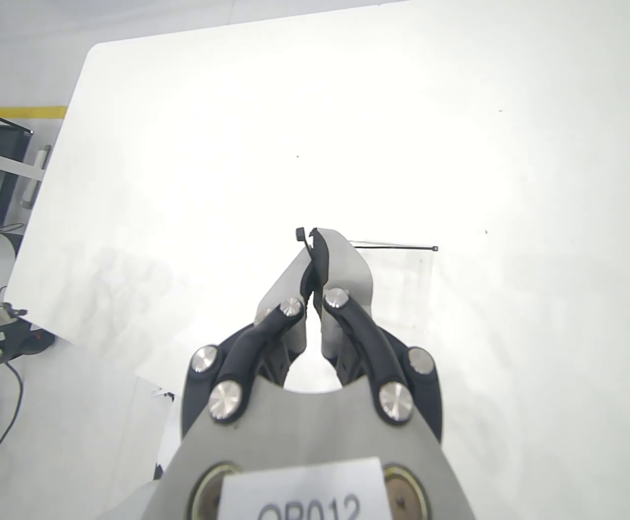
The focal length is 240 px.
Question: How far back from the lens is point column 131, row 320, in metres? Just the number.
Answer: 0.344

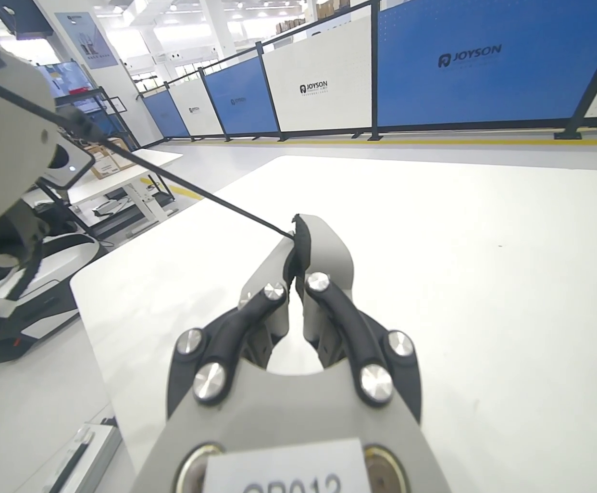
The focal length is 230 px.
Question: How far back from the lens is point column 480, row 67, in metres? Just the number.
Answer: 1.519

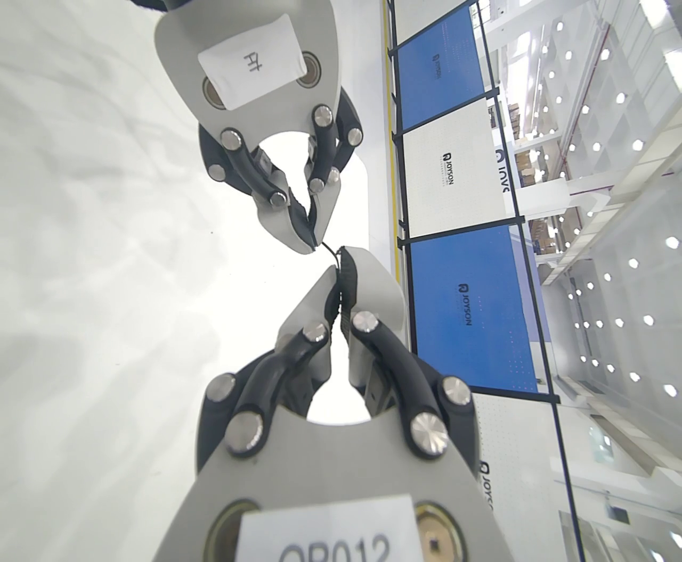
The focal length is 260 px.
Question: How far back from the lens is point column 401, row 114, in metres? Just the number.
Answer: 2.877

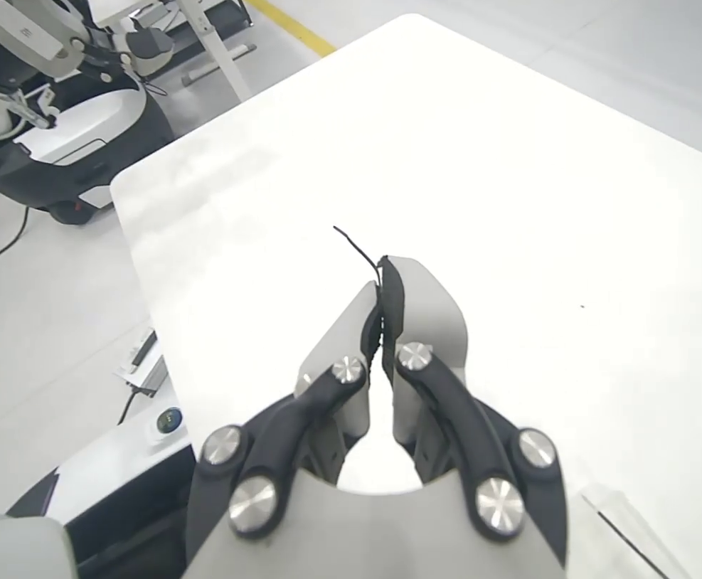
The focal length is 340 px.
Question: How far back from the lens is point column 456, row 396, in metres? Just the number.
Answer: 0.073

